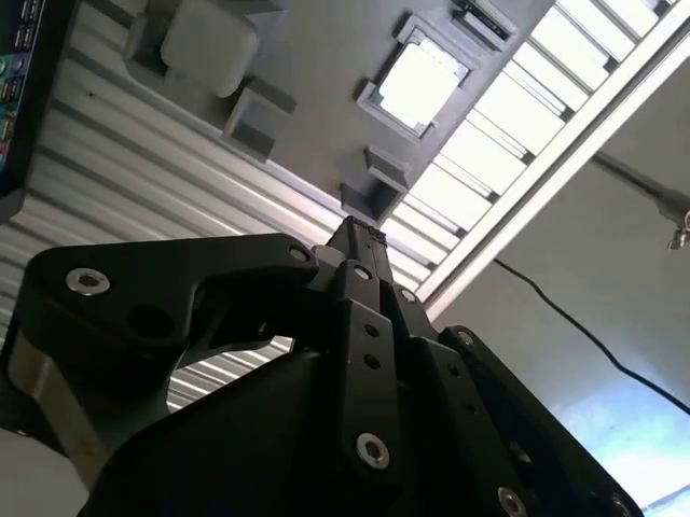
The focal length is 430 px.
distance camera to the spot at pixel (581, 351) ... 155.6cm.
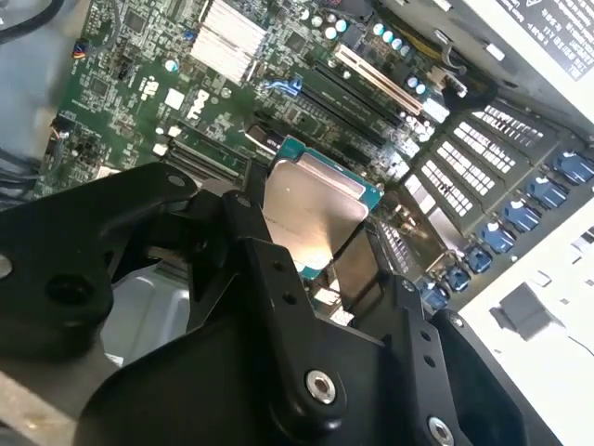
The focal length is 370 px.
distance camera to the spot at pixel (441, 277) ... 27.3cm.
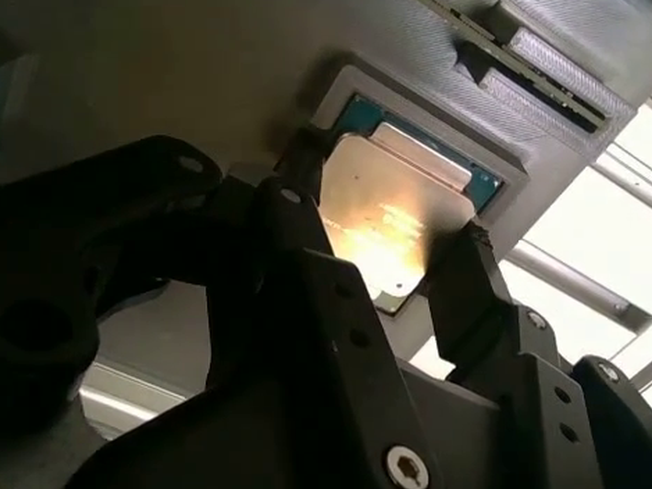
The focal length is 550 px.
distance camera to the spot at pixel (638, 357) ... 20.1cm.
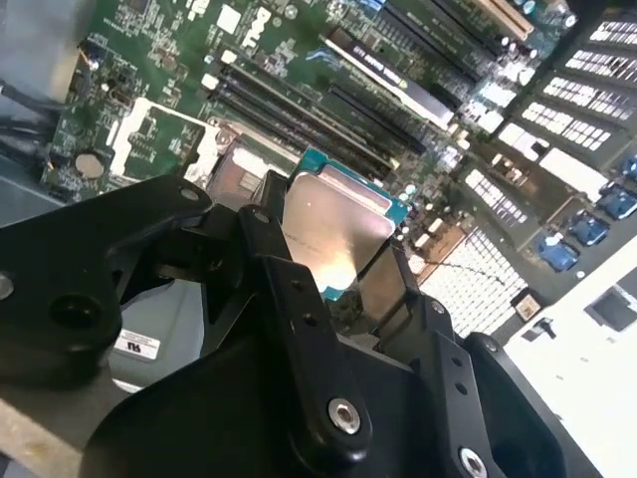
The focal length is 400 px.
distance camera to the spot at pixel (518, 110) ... 30.0cm.
